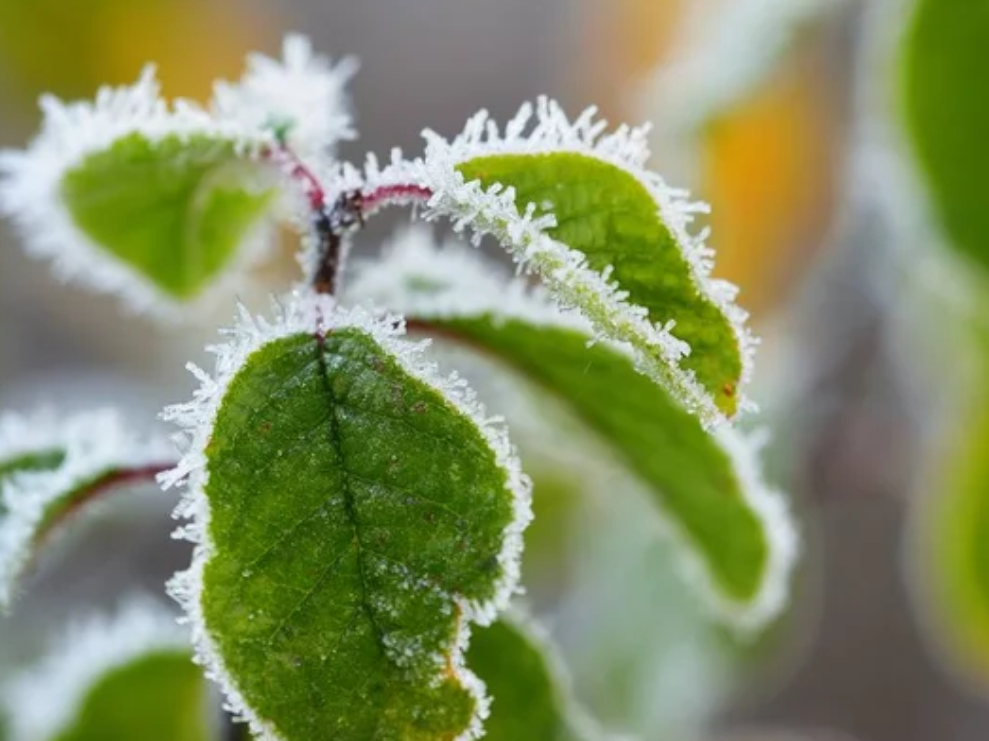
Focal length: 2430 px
Input: Who's closer to the camera, the leaf with white frost edge at x=345, y=545 or the surface at x=17, y=443?
Output: The leaf with white frost edge at x=345, y=545.
Input: Who's closer to the camera, the surface at x=273, y=545 or the surface at x=292, y=87?
Output: The surface at x=273, y=545.
Input: Could you estimate how far the central leaf midrib is from the camera?
Output: 177 mm.
Input: Along the viewing direction, how far away is the surface at x=297, y=496?
Output: 177 mm.
Input: Please give distance of the leaf with white frost edge at x=345, y=545 from the central leaf midrib at x=347, y=496.
Output: 4 mm.
